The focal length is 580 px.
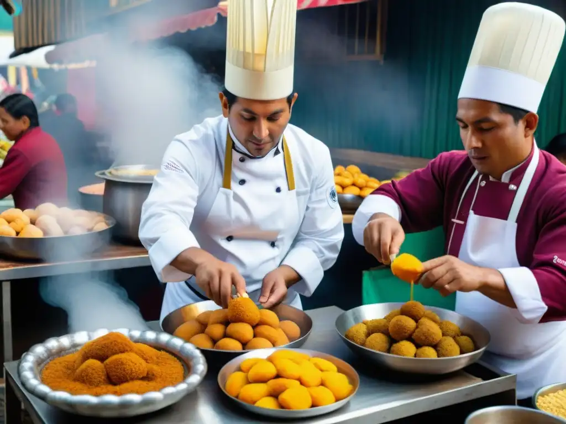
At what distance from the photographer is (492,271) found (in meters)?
1.57

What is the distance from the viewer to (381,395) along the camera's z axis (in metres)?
1.40

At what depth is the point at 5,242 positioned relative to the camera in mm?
2637

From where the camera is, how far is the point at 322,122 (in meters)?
7.23

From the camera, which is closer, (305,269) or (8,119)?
(305,269)

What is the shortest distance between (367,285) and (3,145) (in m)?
3.41

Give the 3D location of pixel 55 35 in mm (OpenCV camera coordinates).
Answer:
(-2060, -1600, 5234)

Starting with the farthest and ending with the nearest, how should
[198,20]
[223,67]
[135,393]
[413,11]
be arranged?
[223,67] → [413,11] → [198,20] → [135,393]

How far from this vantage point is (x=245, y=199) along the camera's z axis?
2.11 m

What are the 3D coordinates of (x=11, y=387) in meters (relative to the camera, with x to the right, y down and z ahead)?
(-0.69, 0.45, 1.47)

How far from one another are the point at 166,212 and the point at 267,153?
0.44 metres

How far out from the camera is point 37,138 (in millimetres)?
3793

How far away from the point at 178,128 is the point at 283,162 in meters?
3.66

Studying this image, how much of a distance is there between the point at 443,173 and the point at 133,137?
4.26 metres

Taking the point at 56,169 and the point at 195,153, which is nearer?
the point at 195,153

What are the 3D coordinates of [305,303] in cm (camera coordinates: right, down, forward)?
(15, 62, 389)

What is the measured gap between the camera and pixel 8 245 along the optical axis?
264 cm

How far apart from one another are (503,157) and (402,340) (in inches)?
25.0

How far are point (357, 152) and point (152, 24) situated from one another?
103 inches

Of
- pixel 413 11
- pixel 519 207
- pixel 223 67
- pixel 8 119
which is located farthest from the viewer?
pixel 223 67

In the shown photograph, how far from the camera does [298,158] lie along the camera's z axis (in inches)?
87.4

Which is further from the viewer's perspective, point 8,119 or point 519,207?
point 8,119

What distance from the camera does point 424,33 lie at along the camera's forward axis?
5.78m
